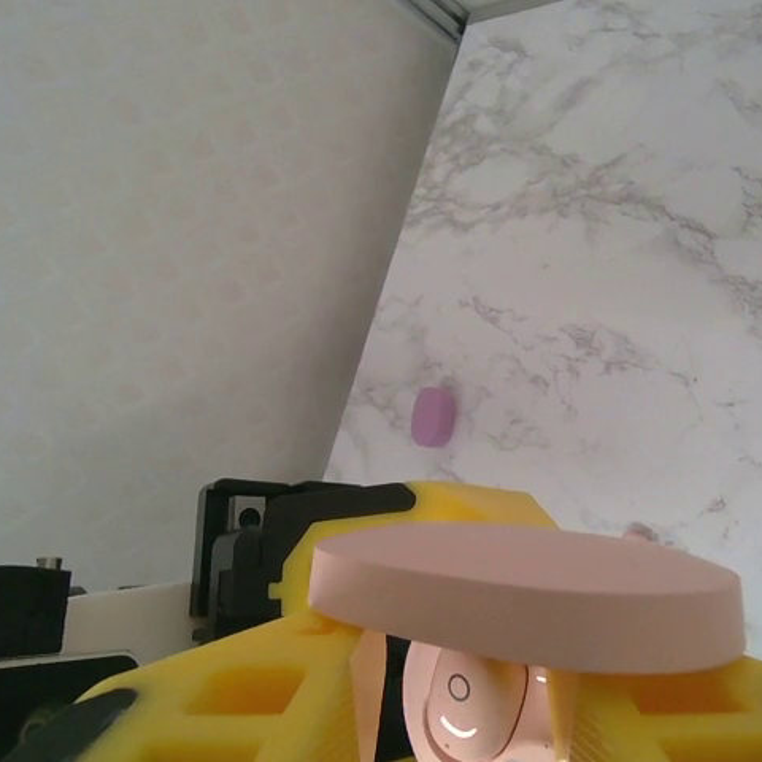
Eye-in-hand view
(1) For the hand to aim right at the earbud, up or down according to its camera?
Solution: Down.
